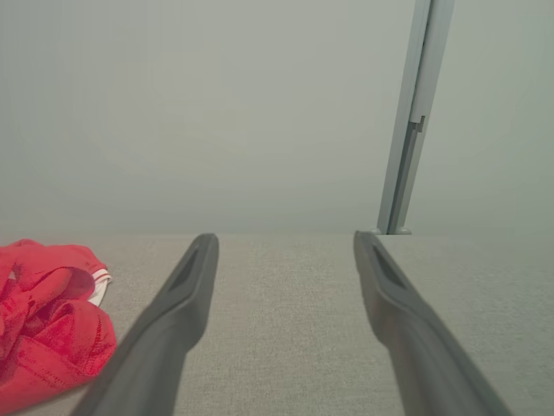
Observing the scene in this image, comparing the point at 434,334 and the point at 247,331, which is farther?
the point at 247,331

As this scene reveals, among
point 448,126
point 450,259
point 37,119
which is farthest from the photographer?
point 448,126

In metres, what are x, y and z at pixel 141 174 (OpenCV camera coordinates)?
(-0.267, -0.065, 0.686)

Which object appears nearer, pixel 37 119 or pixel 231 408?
pixel 231 408

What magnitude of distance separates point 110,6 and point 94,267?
461 mm

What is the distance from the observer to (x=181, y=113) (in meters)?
0.65

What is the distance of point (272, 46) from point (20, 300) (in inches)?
21.58

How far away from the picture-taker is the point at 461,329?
293 millimetres

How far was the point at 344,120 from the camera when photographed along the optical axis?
2.252 feet

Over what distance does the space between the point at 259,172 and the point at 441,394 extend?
0.67m

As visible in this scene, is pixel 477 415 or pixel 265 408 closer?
pixel 477 415

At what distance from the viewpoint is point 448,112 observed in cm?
69.9

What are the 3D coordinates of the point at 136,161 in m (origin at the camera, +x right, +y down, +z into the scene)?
(-0.272, -0.091, 0.676)

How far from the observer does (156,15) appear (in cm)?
58.8

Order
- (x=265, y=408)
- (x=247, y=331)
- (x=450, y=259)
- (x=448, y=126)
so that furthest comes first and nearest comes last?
(x=448, y=126)
(x=450, y=259)
(x=247, y=331)
(x=265, y=408)

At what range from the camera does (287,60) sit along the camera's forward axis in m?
0.64

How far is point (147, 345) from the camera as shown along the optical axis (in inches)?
2.68

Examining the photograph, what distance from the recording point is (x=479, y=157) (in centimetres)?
73.7

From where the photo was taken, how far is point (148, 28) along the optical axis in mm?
593

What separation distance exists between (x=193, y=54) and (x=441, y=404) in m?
0.66

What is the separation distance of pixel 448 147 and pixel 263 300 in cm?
60.0

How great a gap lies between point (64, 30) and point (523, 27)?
84.1 cm

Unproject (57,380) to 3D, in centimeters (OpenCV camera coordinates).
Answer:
(-14.4, 11.4, 22.2)
